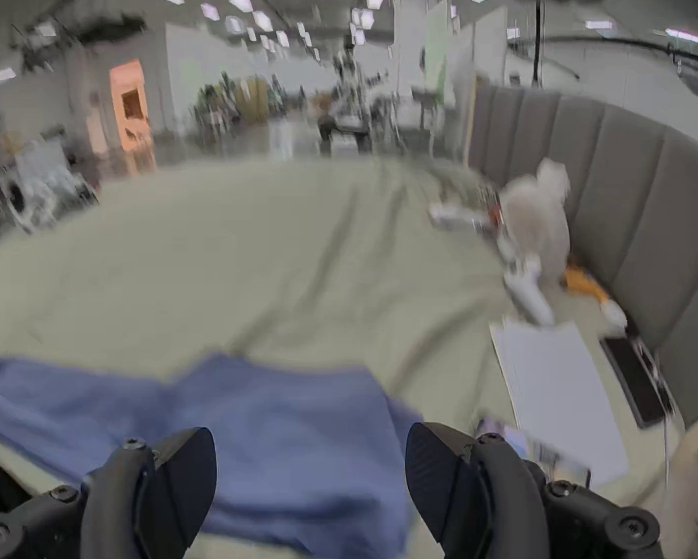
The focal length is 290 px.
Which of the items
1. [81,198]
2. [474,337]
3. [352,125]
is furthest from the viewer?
[352,125]

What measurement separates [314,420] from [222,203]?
0.59m

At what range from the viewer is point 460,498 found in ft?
0.17

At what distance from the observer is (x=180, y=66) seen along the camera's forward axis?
468.0 centimetres

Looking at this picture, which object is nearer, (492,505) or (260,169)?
(492,505)

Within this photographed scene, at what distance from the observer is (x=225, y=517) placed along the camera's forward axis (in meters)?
0.16

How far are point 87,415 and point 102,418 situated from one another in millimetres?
26

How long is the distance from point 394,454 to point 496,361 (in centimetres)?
17.8

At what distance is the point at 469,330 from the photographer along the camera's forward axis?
1.128ft

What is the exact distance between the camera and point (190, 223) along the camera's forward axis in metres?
0.55

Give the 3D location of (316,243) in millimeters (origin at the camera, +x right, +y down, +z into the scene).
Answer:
(-56, -64, 492)

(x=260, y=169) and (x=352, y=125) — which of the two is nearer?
(x=260, y=169)

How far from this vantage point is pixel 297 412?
23.0 centimetres

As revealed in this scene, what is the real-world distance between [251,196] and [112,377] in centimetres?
54.5

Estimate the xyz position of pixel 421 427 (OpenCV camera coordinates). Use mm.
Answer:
(24, 46, 80)

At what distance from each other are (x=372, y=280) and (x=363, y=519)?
307mm

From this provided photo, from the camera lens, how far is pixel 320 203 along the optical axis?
2.095 feet

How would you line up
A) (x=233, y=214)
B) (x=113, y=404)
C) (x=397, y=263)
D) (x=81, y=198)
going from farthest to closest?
(x=81, y=198) > (x=233, y=214) > (x=397, y=263) > (x=113, y=404)

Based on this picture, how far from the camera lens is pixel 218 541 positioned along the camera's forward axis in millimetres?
141

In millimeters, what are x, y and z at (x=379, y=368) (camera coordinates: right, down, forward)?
(33, 94, 292)

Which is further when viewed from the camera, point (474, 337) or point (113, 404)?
point (474, 337)

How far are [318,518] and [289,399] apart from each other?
0.358ft

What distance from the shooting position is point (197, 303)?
35.3 centimetres
